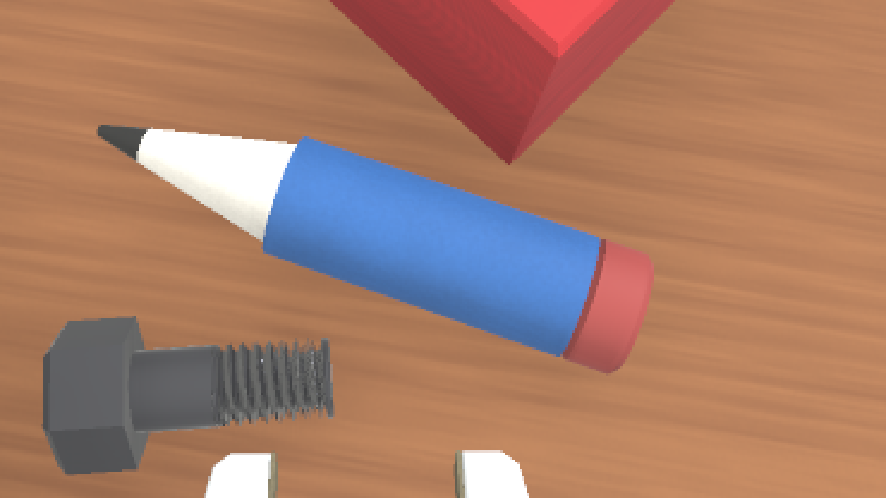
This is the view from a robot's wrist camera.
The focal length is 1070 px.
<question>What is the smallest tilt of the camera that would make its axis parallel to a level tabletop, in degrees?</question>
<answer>76°</answer>
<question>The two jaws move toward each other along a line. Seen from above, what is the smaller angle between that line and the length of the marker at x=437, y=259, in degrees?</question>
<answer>20°</answer>
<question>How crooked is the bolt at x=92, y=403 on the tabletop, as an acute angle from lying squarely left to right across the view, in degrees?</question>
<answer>5°</answer>
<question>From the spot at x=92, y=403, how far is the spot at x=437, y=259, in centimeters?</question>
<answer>5.1 cm</answer>
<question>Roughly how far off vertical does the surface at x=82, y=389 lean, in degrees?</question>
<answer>90°</answer>
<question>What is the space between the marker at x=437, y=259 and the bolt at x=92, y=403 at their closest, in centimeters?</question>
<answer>0.9 cm</answer>
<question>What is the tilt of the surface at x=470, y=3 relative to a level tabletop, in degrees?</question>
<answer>90°</answer>
